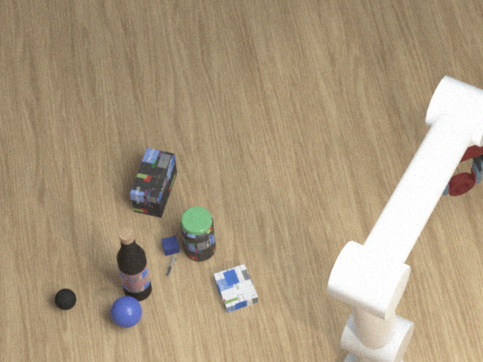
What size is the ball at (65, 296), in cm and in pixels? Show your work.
Actual size ≈ 4.4 cm
Edges: (65, 288), (65, 309)
Size in pixels = 309 − 288 = 21 px
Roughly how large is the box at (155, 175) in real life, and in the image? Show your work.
Actual size ≈ 14.4 cm
Edges: (142, 214), (164, 152)
Size in pixels = √((164 − 142)² + (214 − 152)²) = 66 px
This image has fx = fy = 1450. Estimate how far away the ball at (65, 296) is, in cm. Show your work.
Distance from the camera = focal length × actual size / size in pixels = 1450 × 4.4 / 21 = 303.8 cm
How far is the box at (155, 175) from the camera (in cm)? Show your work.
Distance from the camera = focal length × actual size / size in pixels = 1450 × 14.4 / 66 = 316.4 cm
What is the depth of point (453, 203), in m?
3.163
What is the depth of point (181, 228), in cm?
303.2
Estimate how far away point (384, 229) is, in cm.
250.1
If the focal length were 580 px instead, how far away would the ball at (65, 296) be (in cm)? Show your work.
Distance from the camera = focal length × actual size / size in pixels = 580 × 4.4 / 21 = 121.5 cm
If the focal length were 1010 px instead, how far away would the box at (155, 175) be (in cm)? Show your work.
Distance from the camera = focal length × actual size / size in pixels = 1010 × 14.4 / 66 = 220.4 cm
